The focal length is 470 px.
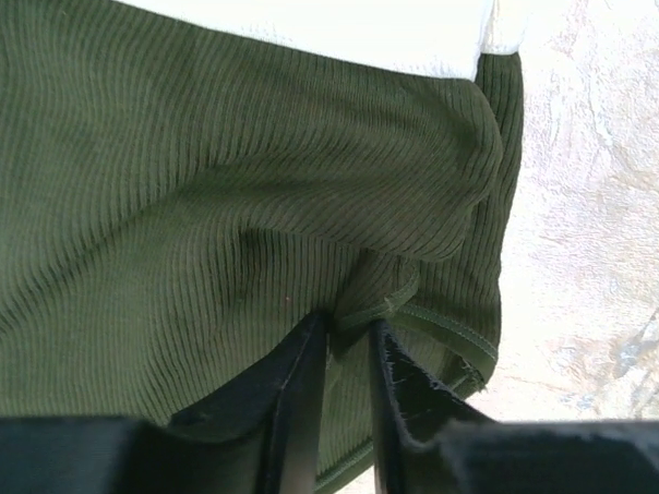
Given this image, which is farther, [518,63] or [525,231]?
[525,231]

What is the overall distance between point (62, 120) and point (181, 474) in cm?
10.5

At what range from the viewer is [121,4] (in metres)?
0.108

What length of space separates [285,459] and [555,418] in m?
0.145

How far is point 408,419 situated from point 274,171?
2.83 inches

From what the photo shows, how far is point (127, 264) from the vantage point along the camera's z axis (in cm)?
13.4

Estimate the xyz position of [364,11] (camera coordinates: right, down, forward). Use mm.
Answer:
(8, -52, 102)

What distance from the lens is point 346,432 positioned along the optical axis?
171 millimetres

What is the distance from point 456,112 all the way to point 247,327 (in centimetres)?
8.6

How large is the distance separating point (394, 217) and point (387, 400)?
48mm

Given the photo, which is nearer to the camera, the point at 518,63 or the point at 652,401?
the point at 518,63

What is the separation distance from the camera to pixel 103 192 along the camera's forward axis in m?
0.121

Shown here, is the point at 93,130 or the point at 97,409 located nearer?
the point at 93,130

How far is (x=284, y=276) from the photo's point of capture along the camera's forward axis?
0.137 metres

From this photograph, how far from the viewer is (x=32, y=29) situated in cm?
11.1

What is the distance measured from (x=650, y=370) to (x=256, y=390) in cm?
15.4

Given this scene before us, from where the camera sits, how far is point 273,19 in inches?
4.21

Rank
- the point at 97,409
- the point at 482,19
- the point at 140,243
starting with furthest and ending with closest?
the point at 97,409 > the point at 140,243 > the point at 482,19

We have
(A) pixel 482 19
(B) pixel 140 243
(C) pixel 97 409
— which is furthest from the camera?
(C) pixel 97 409

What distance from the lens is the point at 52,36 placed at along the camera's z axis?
0.363 ft

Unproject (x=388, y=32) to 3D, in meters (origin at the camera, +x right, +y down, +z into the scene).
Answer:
(0.013, -0.047, 0.103)

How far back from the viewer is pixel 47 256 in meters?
0.130

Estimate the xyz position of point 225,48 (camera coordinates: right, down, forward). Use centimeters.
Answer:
(-2.4, -4.6, 11.0)
